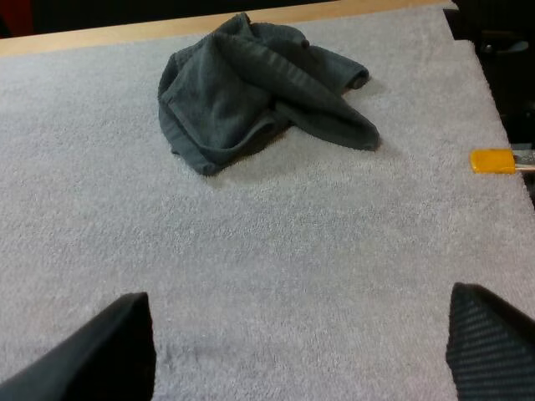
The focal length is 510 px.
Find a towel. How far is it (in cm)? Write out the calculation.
Location: (251, 88)
Endpoints: (158, 104), (368, 72)
Apparent span = √((368 − 158)² + (104 − 72)²) = 212 px
Physical span ≈ 22.9 cm
Distance = focal length × physical span / apparent span = 510 × 22.9 / 212 = 55.1 cm
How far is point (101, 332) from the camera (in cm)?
8.5
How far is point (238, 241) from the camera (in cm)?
42.7
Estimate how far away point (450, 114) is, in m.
0.506
